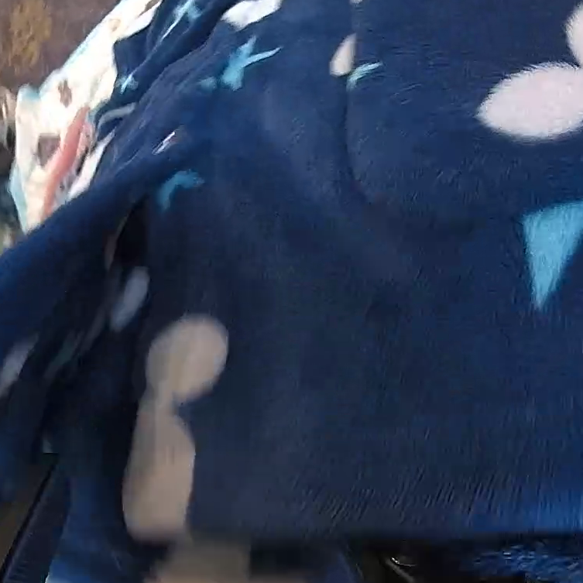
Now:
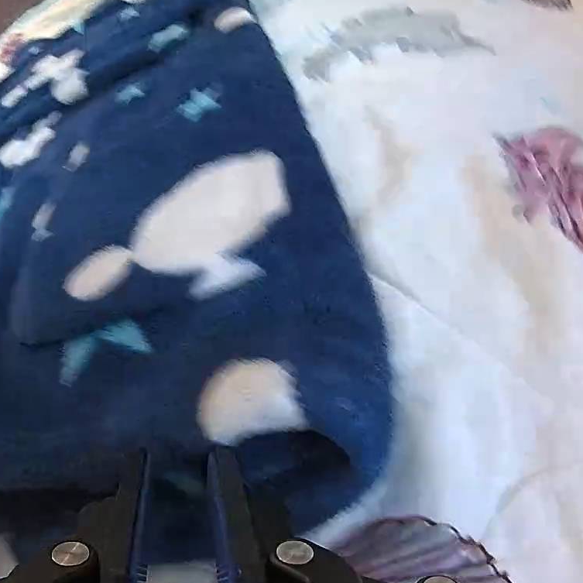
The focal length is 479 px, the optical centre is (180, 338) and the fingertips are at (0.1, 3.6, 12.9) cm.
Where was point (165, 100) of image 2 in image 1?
out of view
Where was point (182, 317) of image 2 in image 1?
out of view
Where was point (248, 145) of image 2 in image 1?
out of view
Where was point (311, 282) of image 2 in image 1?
out of view
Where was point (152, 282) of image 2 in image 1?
out of view
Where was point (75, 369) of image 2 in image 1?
[558, 275]
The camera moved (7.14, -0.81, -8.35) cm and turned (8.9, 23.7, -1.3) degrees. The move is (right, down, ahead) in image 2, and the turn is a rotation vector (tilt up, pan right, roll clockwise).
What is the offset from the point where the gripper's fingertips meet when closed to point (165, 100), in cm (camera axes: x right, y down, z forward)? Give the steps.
In image 1: out of view, so can't triangulate
Depth by eye ≈ 24.7 cm
Right of the camera ≈ -0.9 cm
Down from the camera ≈ -13.5 cm
From the fingertips = (right, down, depth) − fingertips = (-0.9, -13.5, 24.7) − (0.1, 3.6, 12.9) = (-1.0, -17.1, 11.8) cm
Would closing now pinch that exact spot? no
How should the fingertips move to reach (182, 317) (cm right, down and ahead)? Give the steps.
In image 1: out of view, so can't triangulate
Depth by eye ≈ 15.2 cm
Right of the camera = (x − centre x) × depth / focal length = (182 − 180) × 15.2 / 479 = 0.1 cm
Down from the camera = (y − centre y) × depth / focal length = (317 − 338) × 15.2 / 479 = -0.7 cm
From the fingertips = (right, down, depth) − fingertips = (0.1, -0.7, 15.2) − (0.1, 3.6, 12.9) = (0.0, -4.3, 2.3) cm
Would closing now pinch that exact spot? no
